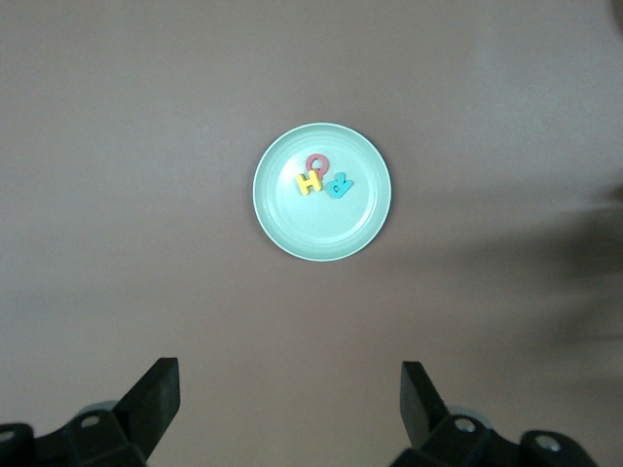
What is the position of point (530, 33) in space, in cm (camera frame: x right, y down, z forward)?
(29.9, -28.3, 51.9)

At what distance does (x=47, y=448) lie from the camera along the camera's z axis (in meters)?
0.100

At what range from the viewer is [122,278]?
60.8cm

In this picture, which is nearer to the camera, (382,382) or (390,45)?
(390,45)

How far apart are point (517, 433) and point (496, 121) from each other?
50.7 centimetres

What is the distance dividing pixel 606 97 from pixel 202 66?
57.8 cm

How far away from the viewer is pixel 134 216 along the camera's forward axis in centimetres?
58.9

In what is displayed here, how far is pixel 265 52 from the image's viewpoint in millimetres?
539

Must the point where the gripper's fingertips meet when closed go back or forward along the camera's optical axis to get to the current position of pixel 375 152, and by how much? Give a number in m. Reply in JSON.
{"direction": "forward", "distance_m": 0.367}

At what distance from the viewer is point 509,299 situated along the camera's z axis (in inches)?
23.05

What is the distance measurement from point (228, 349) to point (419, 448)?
22.57 inches

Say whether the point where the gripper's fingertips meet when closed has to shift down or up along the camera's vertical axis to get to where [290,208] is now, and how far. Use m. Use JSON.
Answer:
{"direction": "up", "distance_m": 0.106}

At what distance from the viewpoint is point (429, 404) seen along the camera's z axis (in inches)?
4.60

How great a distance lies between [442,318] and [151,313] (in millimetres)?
470

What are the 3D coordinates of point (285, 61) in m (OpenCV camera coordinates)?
(-0.041, -0.253, 0.539)

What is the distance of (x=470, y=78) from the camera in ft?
1.746

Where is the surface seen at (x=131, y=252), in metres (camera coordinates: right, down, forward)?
(-0.292, 0.024, 0.600)

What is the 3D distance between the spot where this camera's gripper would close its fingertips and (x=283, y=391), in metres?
0.507

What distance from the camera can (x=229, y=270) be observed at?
59.8 centimetres

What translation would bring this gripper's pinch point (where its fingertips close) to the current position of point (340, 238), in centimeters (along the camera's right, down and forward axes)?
(4.9, -6.0, 40.6)

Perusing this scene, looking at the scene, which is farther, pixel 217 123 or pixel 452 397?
pixel 452 397

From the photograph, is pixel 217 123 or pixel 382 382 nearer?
pixel 217 123

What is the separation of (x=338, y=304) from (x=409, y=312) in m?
0.113

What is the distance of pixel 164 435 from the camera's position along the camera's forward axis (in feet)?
2.147
